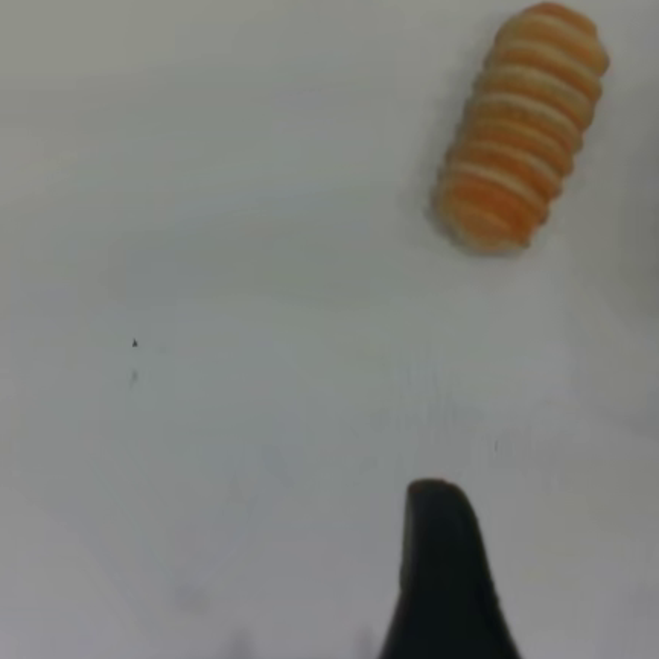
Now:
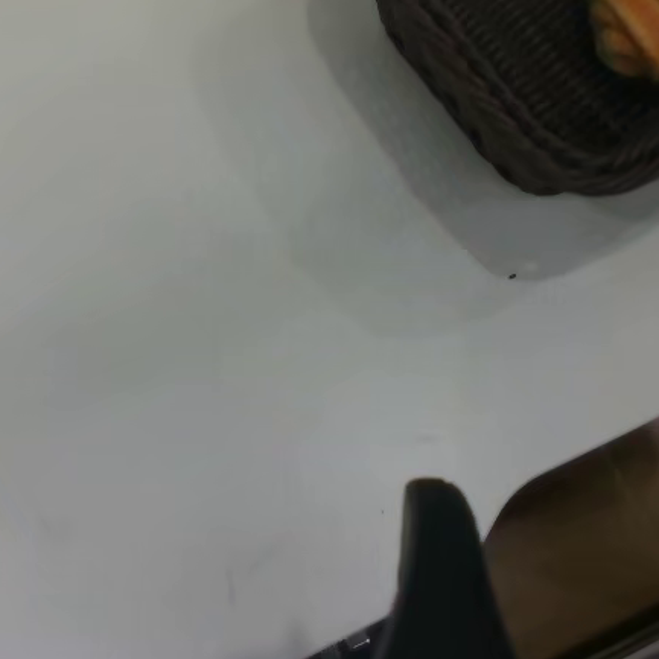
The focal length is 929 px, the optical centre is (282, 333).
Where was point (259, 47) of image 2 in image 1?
[544, 233]
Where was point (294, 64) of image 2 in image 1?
[571, 262]
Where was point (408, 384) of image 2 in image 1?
[564, 610]
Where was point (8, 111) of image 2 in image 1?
[297, 199]
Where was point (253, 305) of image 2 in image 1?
[445, 468]
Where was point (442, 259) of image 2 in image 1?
[642, 505]
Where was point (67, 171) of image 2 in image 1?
[327, 273]
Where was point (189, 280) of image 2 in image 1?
[396, 419]
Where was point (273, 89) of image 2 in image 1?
[542, 276]
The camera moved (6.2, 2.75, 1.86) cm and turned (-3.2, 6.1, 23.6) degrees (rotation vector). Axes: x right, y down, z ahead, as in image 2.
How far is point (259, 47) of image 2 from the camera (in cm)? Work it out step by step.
In image 1: (544, 233)
Lens distortion: small
Corrected for the turn = (544, 233) rotated by (3.2, -6.1, -23.6) degrees = (374, 108)
Parallax in x = 374 - 259 = 115 px
Pixels from centre = 374 - 282 = 92 px
Depth = (focal length × move right - pixels from centre × move ahead) / parallax = (929 × 6.2 - 92 × 1.86) / 115 = (5759.8 - 171.12) / 115 = 5588.68 / 115 = 48.6 cm
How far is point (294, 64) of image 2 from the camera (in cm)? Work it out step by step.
In image 1: (571, 262)
Lens distortion: small
Corrected for the turn = (571, 262) rotated by (3.2, -6.1, -23.6) degrees = (409, 125)
Parallax in x = 409 - 294 = 115 px
Pixels from centre = 409 - 282 = 127 px
Depth = (focal length × move right - pixels from centre × move ahead) / parallax = (929 × 6.2 - 127 × 1.86) / 115 = (5759.8 - 236.22) / 115 = 5523.58 / 115 = 48.0 cm
